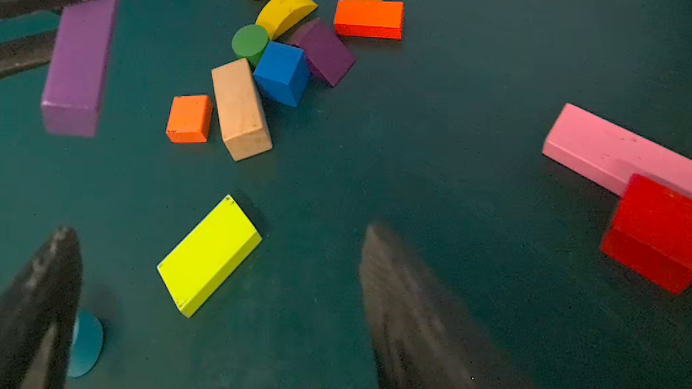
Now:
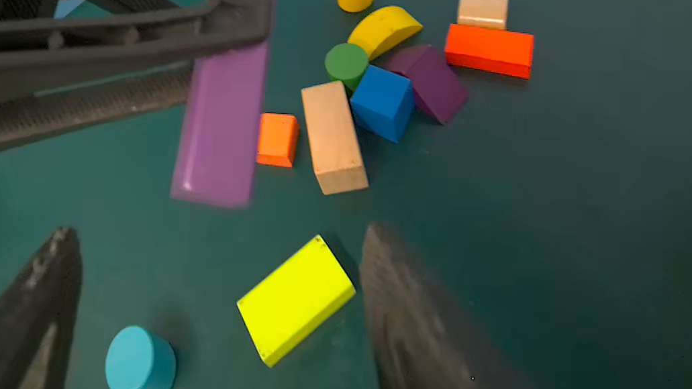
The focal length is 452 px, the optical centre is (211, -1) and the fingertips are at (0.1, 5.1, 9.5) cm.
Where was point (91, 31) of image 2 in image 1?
out of view
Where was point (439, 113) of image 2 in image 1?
[330, 77]
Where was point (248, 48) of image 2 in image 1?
out of view
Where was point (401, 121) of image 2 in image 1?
[297, 87]
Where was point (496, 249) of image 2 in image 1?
[375, 182]
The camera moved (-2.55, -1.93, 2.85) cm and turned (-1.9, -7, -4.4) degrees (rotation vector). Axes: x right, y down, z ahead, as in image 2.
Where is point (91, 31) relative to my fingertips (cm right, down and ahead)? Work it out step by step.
Match in image 1: out of view, so can't triangulate
Depth by eye ~ 10.2 cm
Right of the camera = (x - centre x) * depth / focal length = (91 - 211) * 10.2 / 452 = -2.7 cm
Down from the camera = (y - centre y) * depth / focal length = (31 - (-1)) * 10.2 / 452 = 0.7 cm
From the fingertips = (right, down, depth) - fingertips = (-2.7, 0.7, 10.2) - (0.1, 5.1, 9.5) = (-2.8, -4.4, 0.7) cm
Would closing now pinch that exact spot? no
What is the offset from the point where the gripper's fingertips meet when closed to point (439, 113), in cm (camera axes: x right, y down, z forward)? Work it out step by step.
Match in image 1: (330, 77)
Lens distortion: small
With the camera's turn undone = (330, 77) rotated by (1.9, 7, 4.4) degrees = (384, 76)
Shift in x = 384 - 439 = -55 px
Pixels from centre = 384 - 211 = 173 px
Depth = (focal length * move right - pixels from centre * move ahead) / shift = (452 * (-2.55) - 173 * 2.85) / (-55) = (-1152.6 - 493.05) / (-55) = -1645.65 / (-55) = 29.9 cm
Right of the camera ~ 15.1 cm
Down from the camera ~ 7.1 cm
From the fingertips = (right, down, depth) - fingertips = (15.1, 7.1, 29.9) - (0.1, 5.1, 9.5) = (15.0, 2.0, 20.4) cm
Would closing now pinch that exact spot? no
